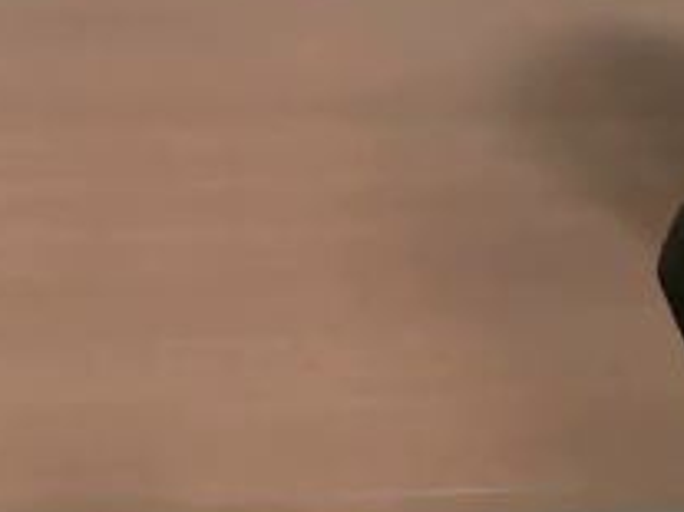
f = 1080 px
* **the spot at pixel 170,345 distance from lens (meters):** 0.437
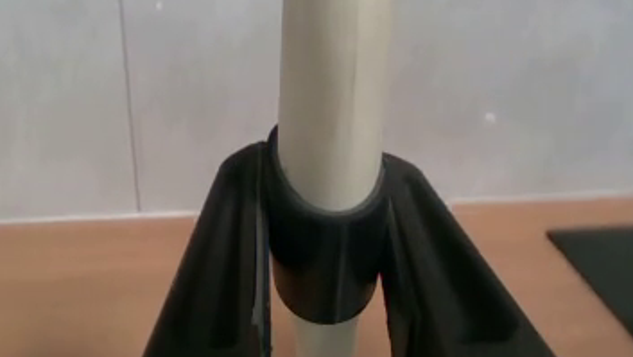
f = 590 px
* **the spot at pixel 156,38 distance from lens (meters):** 0.616
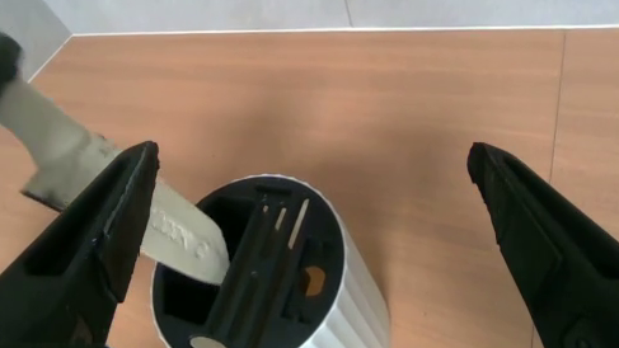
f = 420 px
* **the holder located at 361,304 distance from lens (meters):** 0.321
